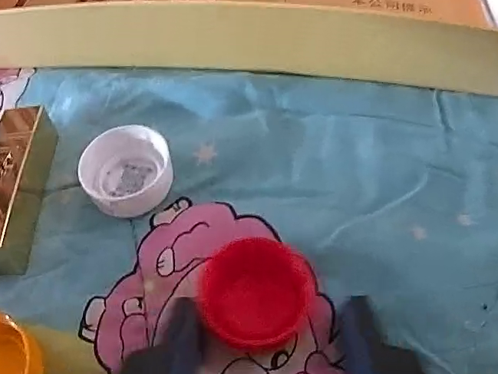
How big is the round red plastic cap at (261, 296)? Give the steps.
True size ≈ 3.1 cm
Edges: (197, 280), (311, 309)
Size in the image = √((311 - 197)² + (309 - 280)²) = 118 px
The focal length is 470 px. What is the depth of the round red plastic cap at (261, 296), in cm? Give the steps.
Distance from the camera = focal length × true size / size in the image = 470 × 3.1 / 118 = 12.3 cm
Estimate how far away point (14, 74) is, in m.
0.191
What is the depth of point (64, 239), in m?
0.142
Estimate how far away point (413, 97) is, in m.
0.179
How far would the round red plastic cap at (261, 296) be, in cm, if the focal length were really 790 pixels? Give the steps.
Distance from the camera = focal length × true size / size in the image = 790 × 3.1 / 118 = 20.8 cm
